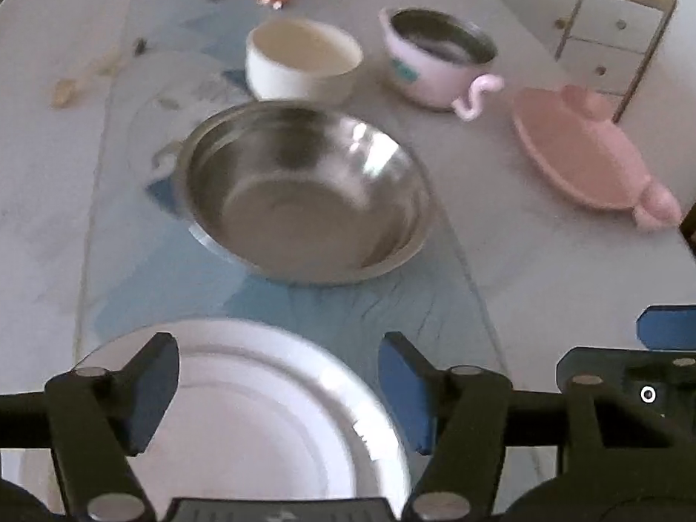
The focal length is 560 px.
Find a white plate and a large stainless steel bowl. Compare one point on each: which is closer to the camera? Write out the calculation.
White plate: at (267, 418), depth ≈ 30.6 cm
Large stainless steel bowl: at (304, 194), depth ≈ 46.4 cm
Comparison: 30.6 < 46.4
Closer: white plate
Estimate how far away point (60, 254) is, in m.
0.389
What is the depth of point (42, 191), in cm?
43.0
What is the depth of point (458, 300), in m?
0.407
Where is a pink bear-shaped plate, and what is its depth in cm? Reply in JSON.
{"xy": [583, 154], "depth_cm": 56.5}
